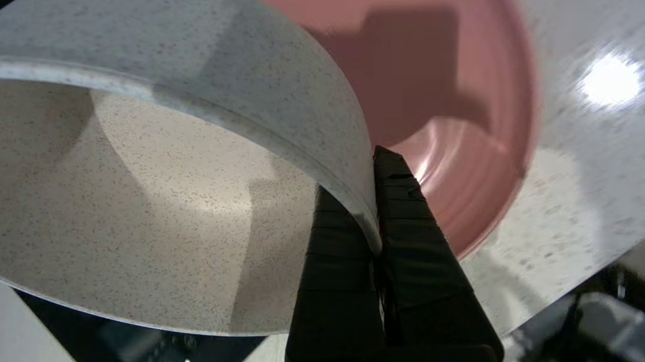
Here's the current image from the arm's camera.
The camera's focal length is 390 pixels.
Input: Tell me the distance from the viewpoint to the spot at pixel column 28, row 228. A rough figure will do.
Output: Approximately 0.15m.
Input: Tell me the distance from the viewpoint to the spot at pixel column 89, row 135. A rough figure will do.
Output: Approximately 0.17m.
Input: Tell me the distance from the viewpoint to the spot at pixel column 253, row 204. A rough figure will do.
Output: Approximately 0.20m.
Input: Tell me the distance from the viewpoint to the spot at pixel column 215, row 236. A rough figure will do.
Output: Approximately 0.20m.
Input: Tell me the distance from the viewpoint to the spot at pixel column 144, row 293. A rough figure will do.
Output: Approximately 0.18m.
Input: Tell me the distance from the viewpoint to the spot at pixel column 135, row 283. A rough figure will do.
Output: Approximately 0.18m.
